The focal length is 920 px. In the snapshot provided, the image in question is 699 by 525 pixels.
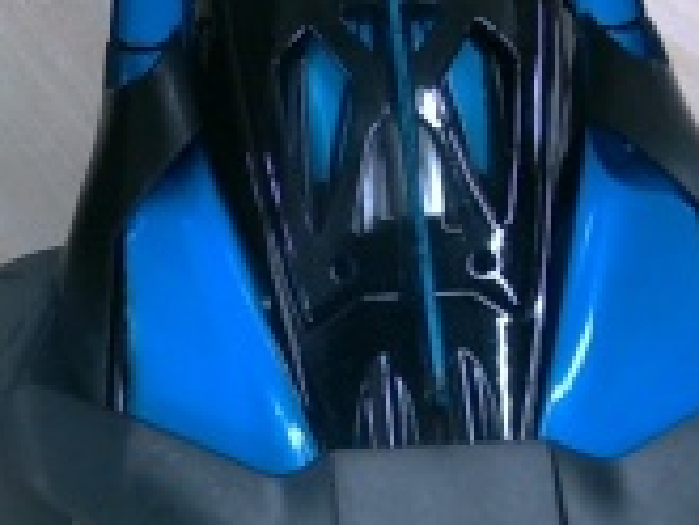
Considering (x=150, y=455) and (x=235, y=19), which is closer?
(x=150, y=455)

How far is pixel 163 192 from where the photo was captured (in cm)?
8.8

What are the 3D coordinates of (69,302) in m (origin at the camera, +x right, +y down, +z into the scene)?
(-0.022, 0.003, 0.073)

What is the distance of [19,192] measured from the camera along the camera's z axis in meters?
0.12

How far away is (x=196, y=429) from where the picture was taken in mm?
75

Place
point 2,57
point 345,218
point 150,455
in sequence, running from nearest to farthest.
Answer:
point 150,455, point 345,218, point 2,57

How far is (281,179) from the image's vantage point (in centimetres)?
8.9

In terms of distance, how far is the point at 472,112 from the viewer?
9.0cm

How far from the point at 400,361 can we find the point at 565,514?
0.76 inches

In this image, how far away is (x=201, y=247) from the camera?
86mm

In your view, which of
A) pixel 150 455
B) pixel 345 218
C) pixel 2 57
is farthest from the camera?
pixel 2 57

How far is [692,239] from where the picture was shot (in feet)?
0.26

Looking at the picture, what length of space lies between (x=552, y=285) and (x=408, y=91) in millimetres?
23

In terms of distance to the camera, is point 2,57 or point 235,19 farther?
point 2,57

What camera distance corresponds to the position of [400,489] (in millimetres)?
70

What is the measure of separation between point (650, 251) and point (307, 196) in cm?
3.2

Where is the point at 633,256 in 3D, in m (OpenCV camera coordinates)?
(0.026, -0.001, 0.085)

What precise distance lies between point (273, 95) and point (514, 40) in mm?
25

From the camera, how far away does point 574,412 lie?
0.08 meters

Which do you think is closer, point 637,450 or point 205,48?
point 637,450

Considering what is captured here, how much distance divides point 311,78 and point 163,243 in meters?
0.02

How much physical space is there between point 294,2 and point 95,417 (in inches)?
1.99

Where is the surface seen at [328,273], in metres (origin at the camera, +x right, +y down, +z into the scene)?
(-0.002, 0.001, 0.084)
